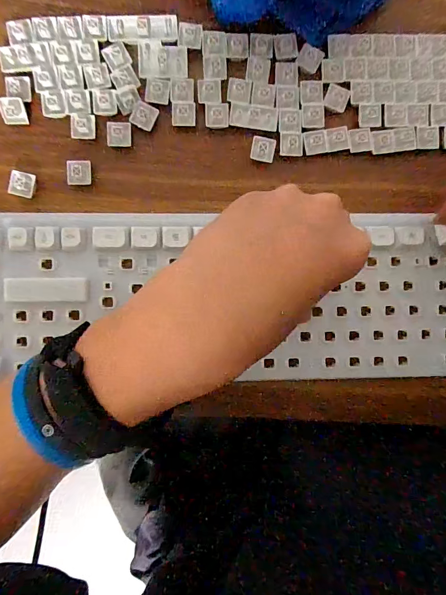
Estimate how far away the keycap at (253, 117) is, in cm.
27.0
